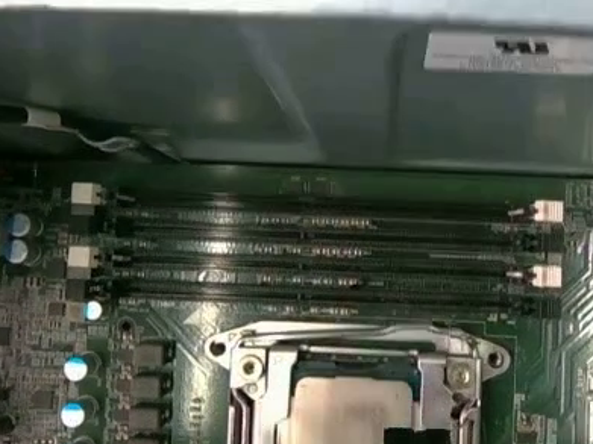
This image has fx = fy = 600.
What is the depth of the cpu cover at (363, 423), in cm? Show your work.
Physical size ~ 8.2 cm
Endpoints: (229, 423), (480, 423)
Size in the image = 480 - 229 = 251 px
Distance = focal length * physical size / size in the image = 600 * 8.2 / 251 = 19.6 cm
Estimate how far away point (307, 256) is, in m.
0.203
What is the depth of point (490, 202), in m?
0.205
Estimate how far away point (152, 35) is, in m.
0.099
